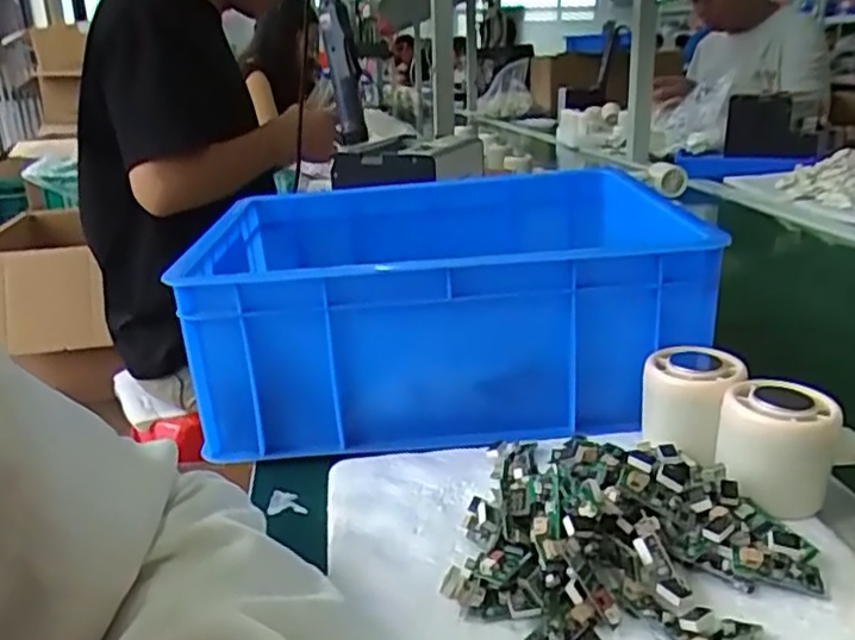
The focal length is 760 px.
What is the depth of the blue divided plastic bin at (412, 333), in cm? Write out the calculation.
Opposite edges: (183, 337), (719, 291)
Physical size ≈ 41.2 cm
Size in pixels = √((719 − 183)² + (337 − 291)²) = 538 px
Distance from the camera = focal length × physical size / size in pixels = 760 × 41.2 / 538 = 58.2 cm
